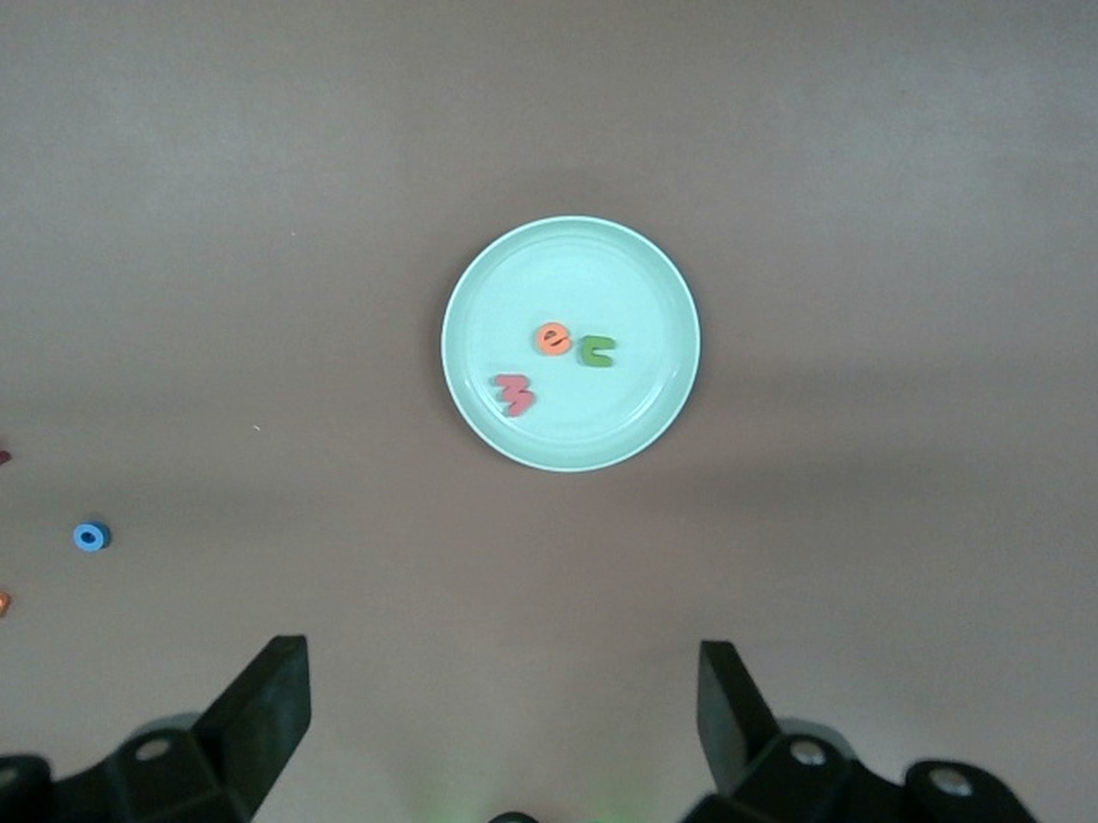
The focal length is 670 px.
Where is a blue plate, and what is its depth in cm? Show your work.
Position in the image: (589, 275)
Endpoints: (479, 435), (661, 253)
Size in the image = √((661 - 479)² + (435 - 253)²) = 257 px
Physical size ≈ 19.8 cm
Depth = focal length · physical size / size in the image = 670 · 19.8 / 257 = 51.6 cm
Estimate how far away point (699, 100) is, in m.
0.49
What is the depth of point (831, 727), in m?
0.64
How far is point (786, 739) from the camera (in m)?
0.11
